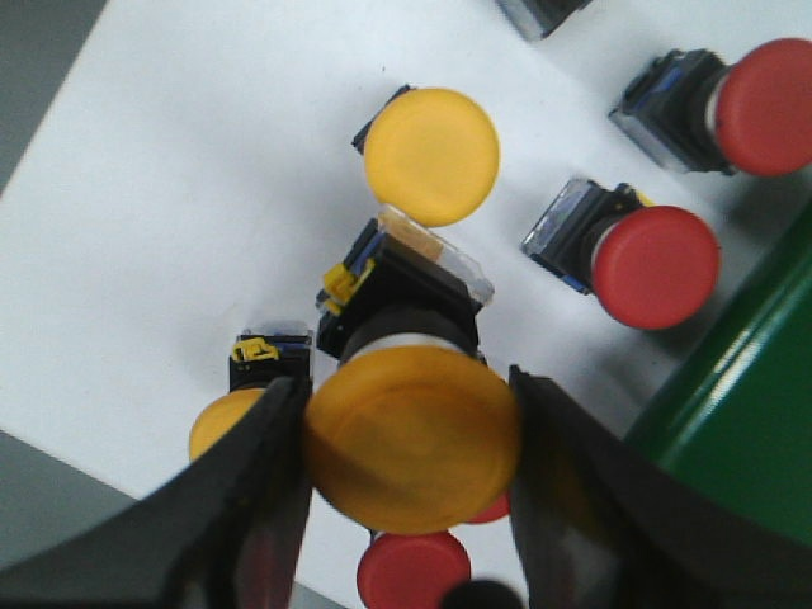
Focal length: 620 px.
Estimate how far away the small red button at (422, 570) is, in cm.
20.5
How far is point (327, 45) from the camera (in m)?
0.238
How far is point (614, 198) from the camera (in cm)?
22.1
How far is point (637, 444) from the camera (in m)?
0.218
